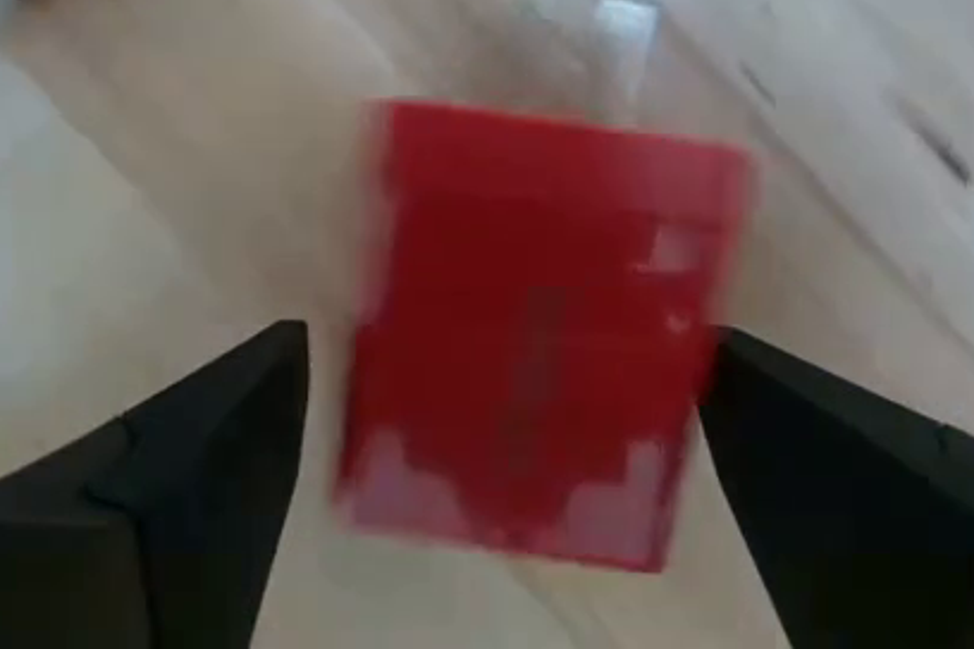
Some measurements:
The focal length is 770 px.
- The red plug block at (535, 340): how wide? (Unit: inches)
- 1.6 inches
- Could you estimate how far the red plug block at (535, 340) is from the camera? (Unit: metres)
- 0.089 metres
